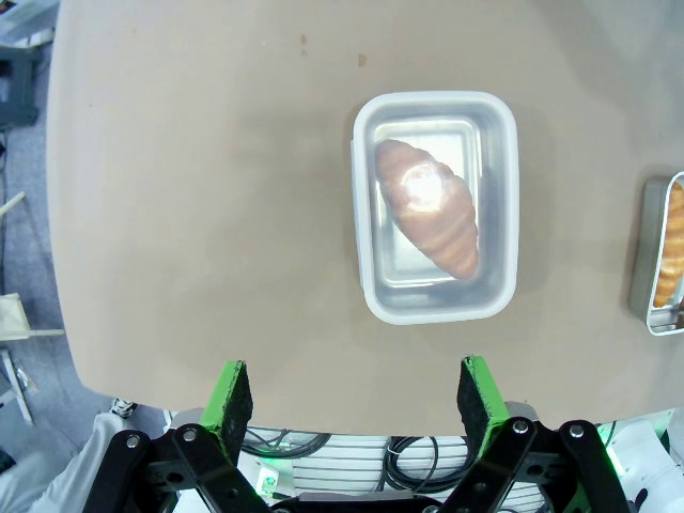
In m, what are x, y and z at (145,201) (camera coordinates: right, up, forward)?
(-0.206, 0.064, 0.370)

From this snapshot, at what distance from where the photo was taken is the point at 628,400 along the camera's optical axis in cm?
41.4

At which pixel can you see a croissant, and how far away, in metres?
(428,204), 0.311 metres

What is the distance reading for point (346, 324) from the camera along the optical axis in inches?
15.57

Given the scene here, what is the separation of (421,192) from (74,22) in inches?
17.43

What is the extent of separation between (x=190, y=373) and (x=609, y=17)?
0.634 meters

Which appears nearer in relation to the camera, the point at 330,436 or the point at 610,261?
the point at 610,261

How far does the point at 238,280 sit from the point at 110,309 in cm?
17.8

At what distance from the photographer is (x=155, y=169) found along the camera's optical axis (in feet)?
1.181

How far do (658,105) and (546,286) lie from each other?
26.1 cm

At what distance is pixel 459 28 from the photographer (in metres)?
0.310

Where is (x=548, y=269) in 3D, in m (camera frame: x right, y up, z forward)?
(0.218, -0.008, 0.370)

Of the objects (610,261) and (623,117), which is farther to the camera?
(610,261)

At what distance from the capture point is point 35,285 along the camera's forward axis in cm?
104.2

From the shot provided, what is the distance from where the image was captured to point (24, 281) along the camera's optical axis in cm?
103.9

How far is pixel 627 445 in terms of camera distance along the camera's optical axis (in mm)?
553

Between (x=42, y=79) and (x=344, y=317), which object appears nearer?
(x=344, y=317)

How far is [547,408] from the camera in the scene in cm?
41.8
